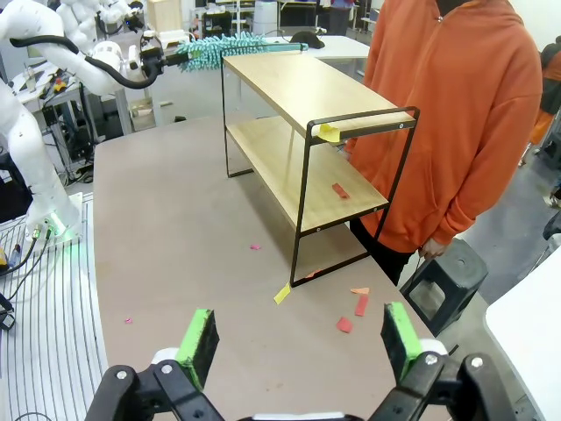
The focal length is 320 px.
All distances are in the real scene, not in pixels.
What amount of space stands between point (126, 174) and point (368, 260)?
29.35 inches

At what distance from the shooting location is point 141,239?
0.736m

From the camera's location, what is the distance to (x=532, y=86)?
0.342 meters

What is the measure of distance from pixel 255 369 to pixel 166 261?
317 mm

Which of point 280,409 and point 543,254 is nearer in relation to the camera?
point 280,409

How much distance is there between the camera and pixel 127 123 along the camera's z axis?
3.787 ft

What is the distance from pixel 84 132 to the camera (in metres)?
2.275

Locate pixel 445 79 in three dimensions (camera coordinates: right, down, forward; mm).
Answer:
(286, -230, 436)

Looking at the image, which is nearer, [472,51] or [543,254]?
[472,51]

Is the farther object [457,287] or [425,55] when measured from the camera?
[457,287]

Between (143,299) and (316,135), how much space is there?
48.0cm

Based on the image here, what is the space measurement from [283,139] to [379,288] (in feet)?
1.248

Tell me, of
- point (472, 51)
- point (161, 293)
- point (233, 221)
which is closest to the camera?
point (472, 51)

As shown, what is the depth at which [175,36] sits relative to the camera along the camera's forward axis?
1.750 metres

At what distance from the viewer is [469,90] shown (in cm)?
41.7

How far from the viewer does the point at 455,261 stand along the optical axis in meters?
0.941

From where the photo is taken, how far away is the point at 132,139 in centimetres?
107.2

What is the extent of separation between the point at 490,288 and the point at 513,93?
4.910 feet

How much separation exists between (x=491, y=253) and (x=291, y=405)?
5.859 ft

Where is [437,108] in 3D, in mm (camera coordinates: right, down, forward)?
(283, -189, 472)

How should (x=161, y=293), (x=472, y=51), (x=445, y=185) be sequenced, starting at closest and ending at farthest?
1. (x=472, y=51)
2. (x=445, y=185)
3. (x=161, y=293)

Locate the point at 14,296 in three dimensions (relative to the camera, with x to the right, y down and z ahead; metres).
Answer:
(-0.779, 0.232, 0.726)

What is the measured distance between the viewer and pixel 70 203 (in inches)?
36.33
